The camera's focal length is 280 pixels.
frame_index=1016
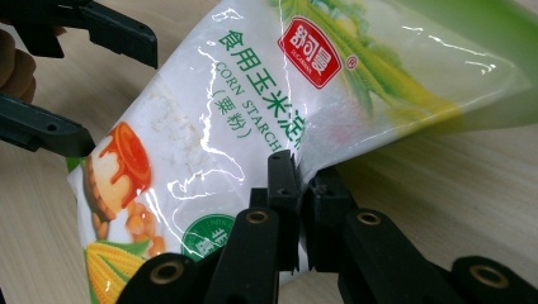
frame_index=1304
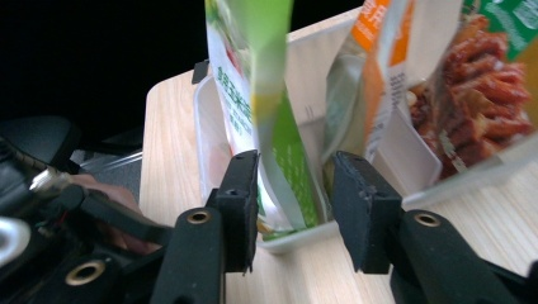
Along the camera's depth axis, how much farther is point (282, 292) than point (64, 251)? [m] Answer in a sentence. With point (64, 251) set to zero depth, point (282, 292) sits at 0.094 m.
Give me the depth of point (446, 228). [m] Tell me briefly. Measured from the camera, point (446, 228) is 0.064 m away.
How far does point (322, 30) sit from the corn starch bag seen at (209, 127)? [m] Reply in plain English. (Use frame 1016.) Straight-line distance, the corn starch bag seen at (209, 127) to point (322, 30): 0.052 m.
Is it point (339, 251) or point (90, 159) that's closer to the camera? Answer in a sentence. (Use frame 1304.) Between point (339, 251) and point (90, 159), the one closer to the camera is point (339, 251).
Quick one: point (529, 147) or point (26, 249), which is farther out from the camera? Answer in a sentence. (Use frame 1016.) Between point (26, 249) and point (529, 147), the object deeper in the scene is point (26, 249).
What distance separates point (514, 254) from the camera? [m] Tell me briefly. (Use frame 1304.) Looking through the camera, point (514, 254) is about 0.190 m away.
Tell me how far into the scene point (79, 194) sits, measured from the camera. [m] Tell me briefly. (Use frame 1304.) Point (79, 194) sits 0.127 m from the camera.
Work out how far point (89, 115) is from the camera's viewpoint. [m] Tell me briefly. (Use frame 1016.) The distance from the camera to point (89, 115) is 0.227 m.
